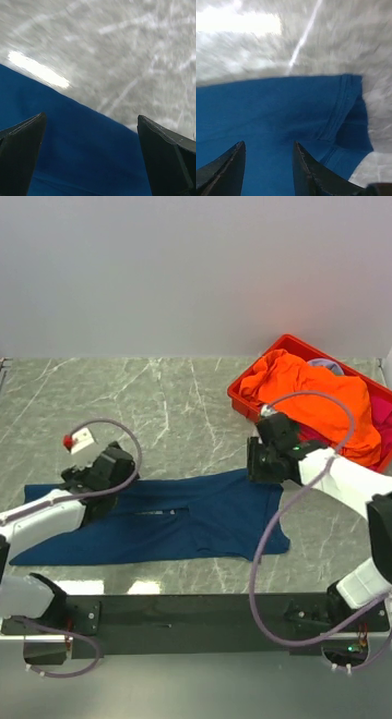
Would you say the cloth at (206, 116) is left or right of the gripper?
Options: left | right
left
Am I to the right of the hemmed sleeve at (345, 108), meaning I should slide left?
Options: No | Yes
No
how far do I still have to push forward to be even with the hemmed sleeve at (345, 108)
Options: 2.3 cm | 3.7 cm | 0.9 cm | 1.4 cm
3.7 cm
